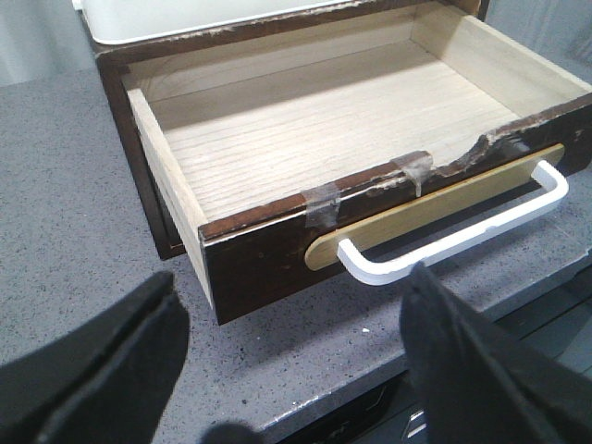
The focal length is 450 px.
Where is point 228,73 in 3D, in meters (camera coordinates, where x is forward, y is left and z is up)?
(0.409, 0.061, 0.115)

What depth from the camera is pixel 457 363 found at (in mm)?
86

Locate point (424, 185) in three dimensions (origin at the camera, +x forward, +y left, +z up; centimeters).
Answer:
(26.3, -7.4, 0.9)

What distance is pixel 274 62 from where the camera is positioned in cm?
42.5

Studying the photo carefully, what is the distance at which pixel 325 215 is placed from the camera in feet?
0.788

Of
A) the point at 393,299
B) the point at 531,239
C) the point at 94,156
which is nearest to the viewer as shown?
the point at 393,299

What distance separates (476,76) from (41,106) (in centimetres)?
57.1

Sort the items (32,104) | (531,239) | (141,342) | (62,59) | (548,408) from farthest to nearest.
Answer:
(62,59) → (32,104) → (531,239) → (141,342) → (548,408)

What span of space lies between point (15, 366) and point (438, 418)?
0.078 m

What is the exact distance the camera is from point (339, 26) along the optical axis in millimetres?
438

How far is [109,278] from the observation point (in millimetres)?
422

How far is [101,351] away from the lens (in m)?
0.074

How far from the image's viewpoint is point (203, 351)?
0.369 m

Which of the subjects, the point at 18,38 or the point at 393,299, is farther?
the point at 18,38

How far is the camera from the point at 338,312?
1.290 feet

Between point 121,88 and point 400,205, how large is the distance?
205 mm

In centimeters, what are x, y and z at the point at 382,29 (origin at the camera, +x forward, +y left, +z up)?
(46.3, -8.7, 17.5)

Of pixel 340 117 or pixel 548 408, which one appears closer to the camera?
pixel 548 408

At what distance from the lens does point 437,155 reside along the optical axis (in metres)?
0.357

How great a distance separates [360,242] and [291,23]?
7.04 inches

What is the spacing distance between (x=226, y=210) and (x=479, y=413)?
0.837 ft

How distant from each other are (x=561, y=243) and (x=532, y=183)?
6.12 inches

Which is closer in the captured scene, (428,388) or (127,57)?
(428,388)
